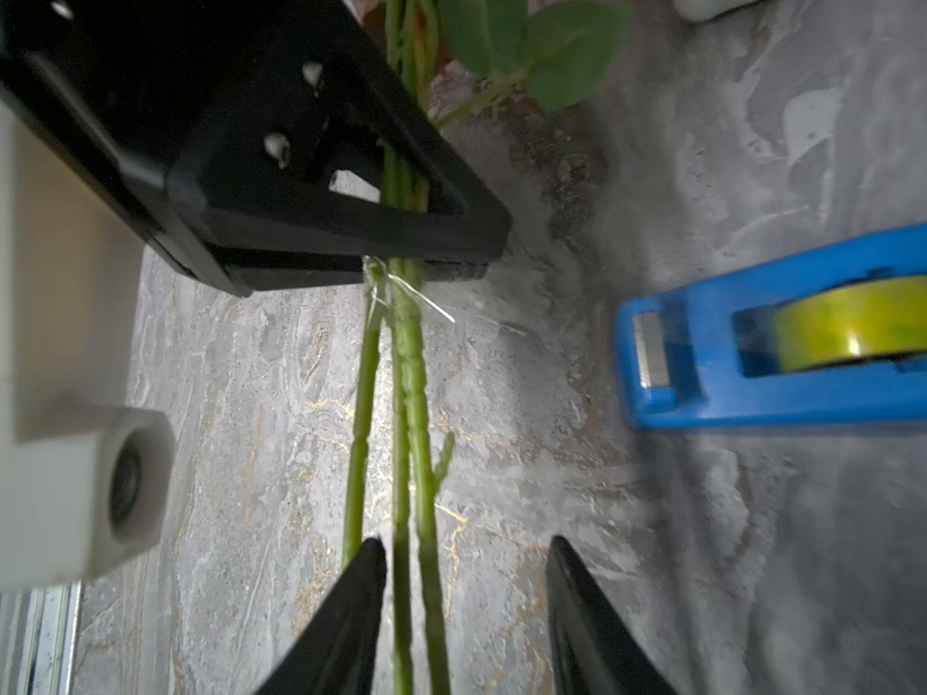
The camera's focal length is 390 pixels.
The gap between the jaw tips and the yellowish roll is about 127 mm.
